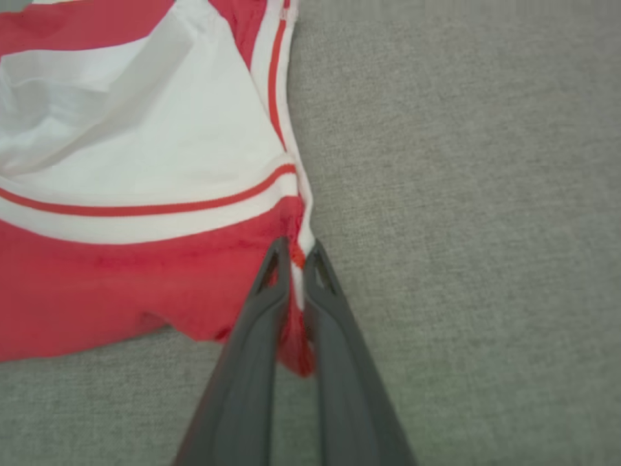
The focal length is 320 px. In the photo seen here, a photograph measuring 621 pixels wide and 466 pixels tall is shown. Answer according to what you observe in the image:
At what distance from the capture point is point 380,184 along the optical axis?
122 millimetres

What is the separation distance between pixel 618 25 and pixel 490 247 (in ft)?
0.445

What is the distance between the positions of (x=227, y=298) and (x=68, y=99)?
116 mm

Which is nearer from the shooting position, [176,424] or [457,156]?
[176,424]

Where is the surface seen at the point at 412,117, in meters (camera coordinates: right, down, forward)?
(0.042, -0.048, 0.131)

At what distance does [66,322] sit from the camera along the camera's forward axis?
0.111 m

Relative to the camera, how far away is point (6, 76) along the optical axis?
5.22 inches

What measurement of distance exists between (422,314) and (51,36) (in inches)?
10.12

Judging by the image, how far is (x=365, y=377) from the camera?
6.1cm

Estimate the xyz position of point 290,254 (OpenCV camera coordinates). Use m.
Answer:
(-0.006, 0.006, 0.096)

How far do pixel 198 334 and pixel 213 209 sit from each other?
4.5cm

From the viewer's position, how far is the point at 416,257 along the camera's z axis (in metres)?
0.111

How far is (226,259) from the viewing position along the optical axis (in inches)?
4.45

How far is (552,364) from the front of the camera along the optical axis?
9.7 cm

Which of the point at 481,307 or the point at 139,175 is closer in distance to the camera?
the point at 481,307

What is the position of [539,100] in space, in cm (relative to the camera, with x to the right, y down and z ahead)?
(9.4, -5.4, 12.9)

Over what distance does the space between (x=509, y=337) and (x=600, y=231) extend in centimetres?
5.1

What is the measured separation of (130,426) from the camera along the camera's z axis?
0.333ft

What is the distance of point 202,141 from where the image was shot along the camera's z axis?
0.128 metres

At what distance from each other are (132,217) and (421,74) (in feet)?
0.446

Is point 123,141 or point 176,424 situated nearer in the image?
point 176,424
